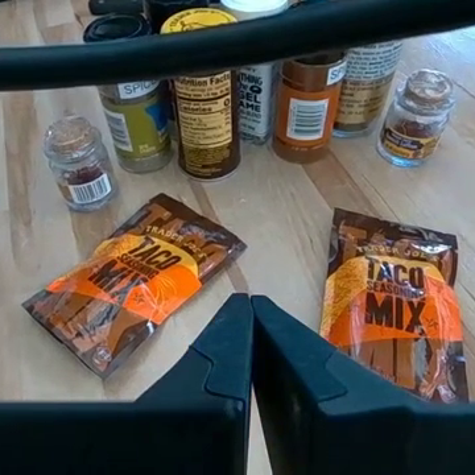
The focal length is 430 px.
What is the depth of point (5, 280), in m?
0.28
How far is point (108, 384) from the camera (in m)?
0.23
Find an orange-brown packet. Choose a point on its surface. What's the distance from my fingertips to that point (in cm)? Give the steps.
Where the fingertips would meet: pixel (251, 312), depth ≈ 10.9 cm
Orange-brown packet: pixel (391, 308), depth ≈ 23.5 cm
Ahead = object depth - fingertip depth = 23.5 - 10.9 = 12.6 cm
Right of the fingertips ≈ 8.9 cm
Down from the fingertips ≈ 1.9 cm
Distance = √(ahead² + right² + down²) = √(12.6² + 8.9² + 1.9²) = 15.5 cm
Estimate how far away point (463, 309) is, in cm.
25.0
